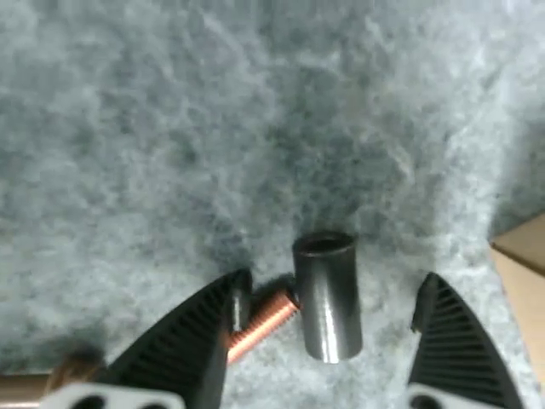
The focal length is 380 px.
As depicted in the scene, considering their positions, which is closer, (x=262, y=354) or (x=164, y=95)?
(x=164, y=95)

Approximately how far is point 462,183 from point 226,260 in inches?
2.89

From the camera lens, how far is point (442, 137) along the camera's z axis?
0.11m

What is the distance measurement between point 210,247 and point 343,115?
0.173ft

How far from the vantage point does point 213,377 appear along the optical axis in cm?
9.1

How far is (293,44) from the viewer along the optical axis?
100 mm

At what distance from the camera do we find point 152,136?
0.331 feet

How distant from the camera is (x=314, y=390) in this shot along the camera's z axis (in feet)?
0.41

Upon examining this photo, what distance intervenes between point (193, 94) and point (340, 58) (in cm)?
4.0

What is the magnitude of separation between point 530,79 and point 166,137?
0.10 m

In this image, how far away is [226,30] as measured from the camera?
0.10m

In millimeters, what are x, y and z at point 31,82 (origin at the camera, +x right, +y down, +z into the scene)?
(-62, -30, 95)

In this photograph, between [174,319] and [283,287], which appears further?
[283,287]

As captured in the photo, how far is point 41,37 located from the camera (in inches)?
3.64

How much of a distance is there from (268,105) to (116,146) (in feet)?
0.14

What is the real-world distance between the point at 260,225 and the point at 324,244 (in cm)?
1.9

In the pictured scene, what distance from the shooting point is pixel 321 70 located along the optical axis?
0.10m

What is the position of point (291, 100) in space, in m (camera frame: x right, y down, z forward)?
(0.002, -0.028, 0.103)

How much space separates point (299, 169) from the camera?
108 millimetres

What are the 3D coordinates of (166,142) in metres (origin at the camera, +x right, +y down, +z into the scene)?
(-0.031, -0.016, 0.102)
